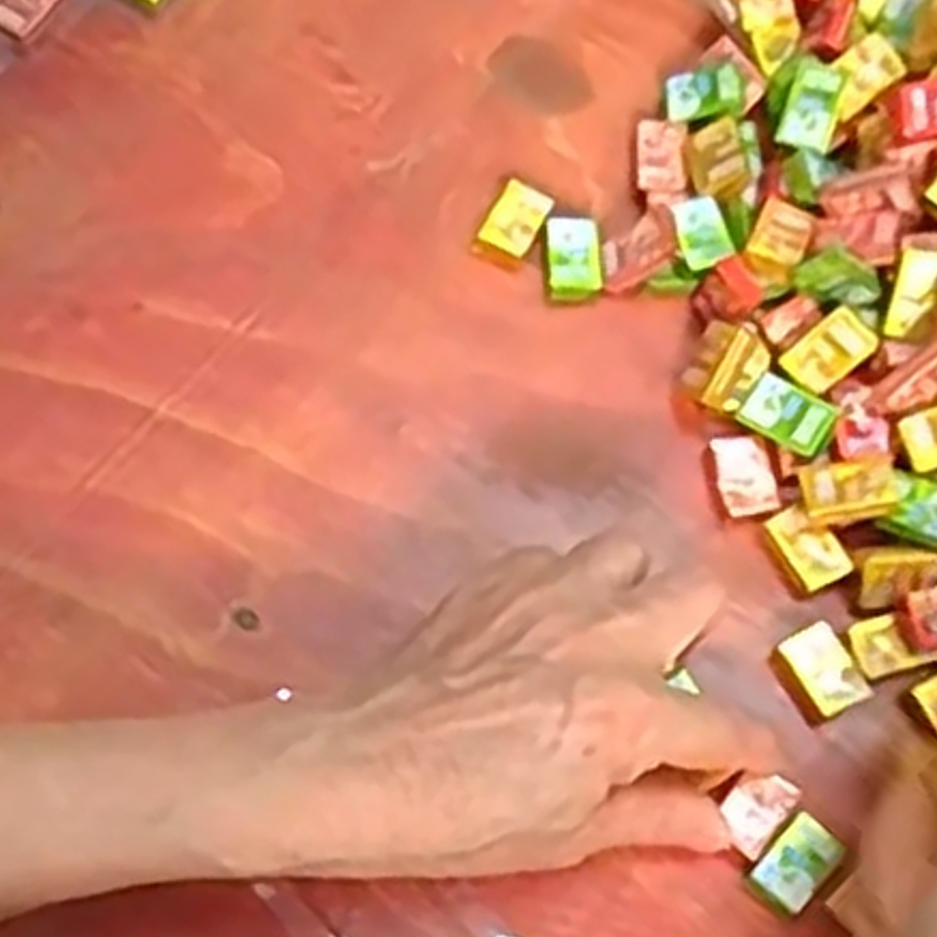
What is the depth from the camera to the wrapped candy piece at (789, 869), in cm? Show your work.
Opposite edges: (828, 828), (766, 904)
True size across the line of sight ≈ 2.7 cm
Size in pixels = √((828 - 766)² + (904 - 828)²) = 98 px
Focal length ≈ 1380 px
Depth = focal length · true size / size in pixels = 1380 · 2.7 / 98 = 38.0 cm
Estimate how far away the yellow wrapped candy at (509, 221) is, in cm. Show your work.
Opposite edges: (533, 186), (494, 259)
True size across the line of sight ≈ 2.7 cm
Size in pixels = √((533 - 494)² + (259 - 186)²) = 83 px
Depth = focal length · true size / size in pixels = 1380 · 2.7 / 83 = 44.9 cm
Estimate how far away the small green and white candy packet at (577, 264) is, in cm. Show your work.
Opposite edges: (572, 214), (572, 304)
True size across the line of sight ≈ 2.9 cm
Size in pixels = 304 - 214 = 90 px
Depth = focal length · true size / size in pixels = 1380 · 2.9 / 90 = 44.5 cm
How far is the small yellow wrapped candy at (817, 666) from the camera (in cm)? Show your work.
Opposite edges: (794, 631), (845, 712)
True size across the line of sight ≈ 2.8 cm
Size in pixels = √((845 - 794)² + (712 - 631)²) = 96 px
Depth = focal length · true size / size in pixels = 1380 · 2.8 / 96 = 40.2 cm
